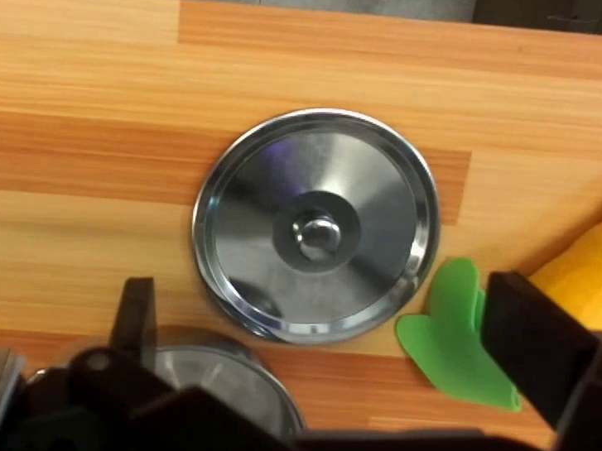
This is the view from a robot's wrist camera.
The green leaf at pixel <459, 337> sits 24.8 cm from the camera.
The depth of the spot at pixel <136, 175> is 23.0 cm.
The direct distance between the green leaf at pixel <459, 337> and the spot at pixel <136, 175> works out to 14.2 cm.
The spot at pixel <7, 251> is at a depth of 23.1 cm.
